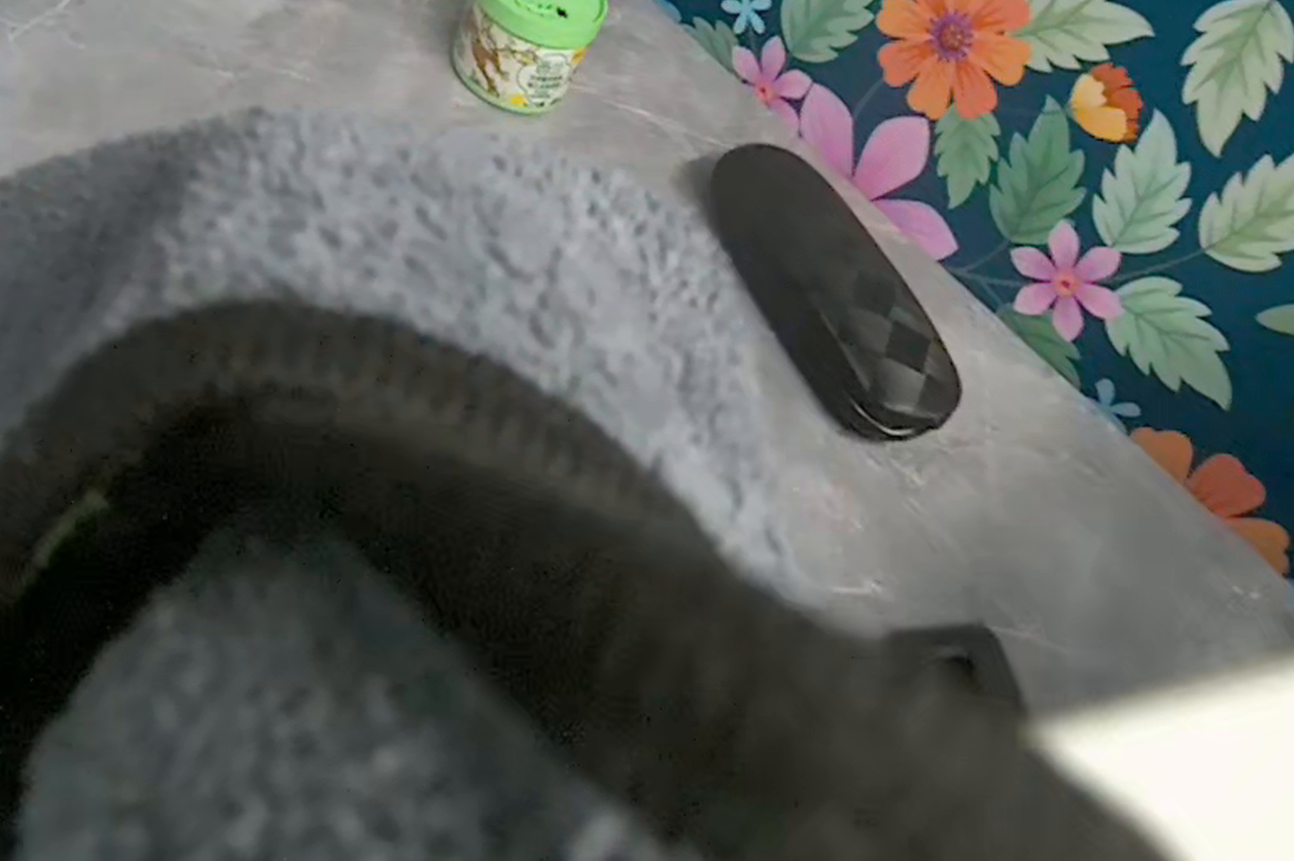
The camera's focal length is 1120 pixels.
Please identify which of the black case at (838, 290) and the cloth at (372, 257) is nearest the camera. The cloth.
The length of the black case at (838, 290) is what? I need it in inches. 6.2 in.
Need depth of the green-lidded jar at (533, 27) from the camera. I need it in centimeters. 50.1 cm.
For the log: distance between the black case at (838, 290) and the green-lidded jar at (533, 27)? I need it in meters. 0.174 m.
